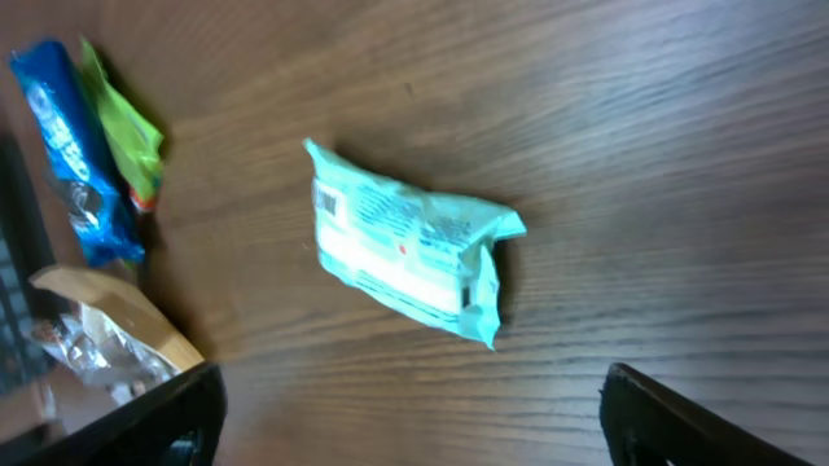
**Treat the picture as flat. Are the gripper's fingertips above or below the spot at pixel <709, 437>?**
above

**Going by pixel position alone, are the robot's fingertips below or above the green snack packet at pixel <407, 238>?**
below

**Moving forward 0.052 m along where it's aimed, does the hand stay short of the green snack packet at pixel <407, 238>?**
yes

